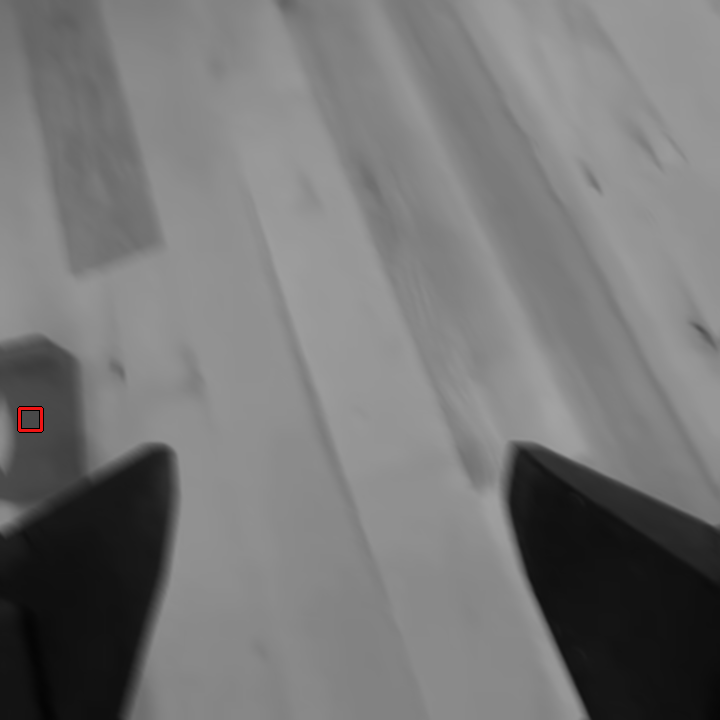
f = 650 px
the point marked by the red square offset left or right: 11.4 cm left.
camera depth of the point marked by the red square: 26.5 cm.
